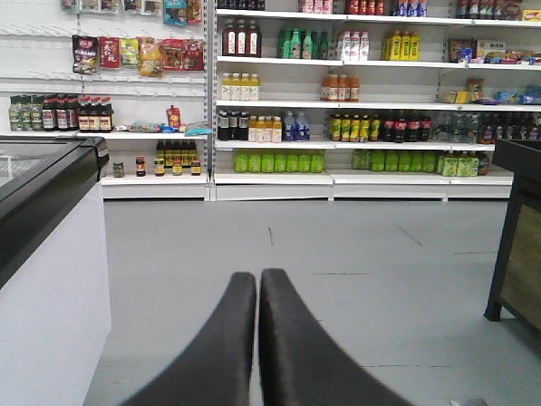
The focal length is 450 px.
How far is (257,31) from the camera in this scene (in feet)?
9.786

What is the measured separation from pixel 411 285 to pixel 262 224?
3.294 feet

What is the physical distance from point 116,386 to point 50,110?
2.230m

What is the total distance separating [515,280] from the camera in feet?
5.780

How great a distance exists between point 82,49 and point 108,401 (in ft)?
8.253

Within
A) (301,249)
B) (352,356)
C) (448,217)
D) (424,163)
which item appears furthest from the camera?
(424,163)

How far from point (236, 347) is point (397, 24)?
11.744 ft

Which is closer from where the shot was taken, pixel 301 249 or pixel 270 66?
pixel 301 249

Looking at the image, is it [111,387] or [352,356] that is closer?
[111,387]

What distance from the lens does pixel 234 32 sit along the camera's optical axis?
295.8cm

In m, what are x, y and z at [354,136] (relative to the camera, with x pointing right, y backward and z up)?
(0.626, -3.343, 0.495)

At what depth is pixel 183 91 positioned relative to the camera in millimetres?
3314

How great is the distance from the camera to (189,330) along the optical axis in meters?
1.708

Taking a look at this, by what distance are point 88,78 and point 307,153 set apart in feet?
5.512

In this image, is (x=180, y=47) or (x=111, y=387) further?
(x=180, y=47)

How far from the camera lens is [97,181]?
3.226 ft

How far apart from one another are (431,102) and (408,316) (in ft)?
7.229

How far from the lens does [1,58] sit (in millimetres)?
3053

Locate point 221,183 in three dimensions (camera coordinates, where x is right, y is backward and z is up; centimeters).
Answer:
(-34.7, -316.5, 13.6)

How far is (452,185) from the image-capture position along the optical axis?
11.190 ft

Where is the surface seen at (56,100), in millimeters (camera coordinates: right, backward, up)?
(-1453, -3014, 699)

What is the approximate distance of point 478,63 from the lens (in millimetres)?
3235

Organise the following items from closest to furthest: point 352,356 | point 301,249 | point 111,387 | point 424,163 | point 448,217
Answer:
point 111,387 → point 352,356 → point 301,249 → point 448,217 → point 424,163
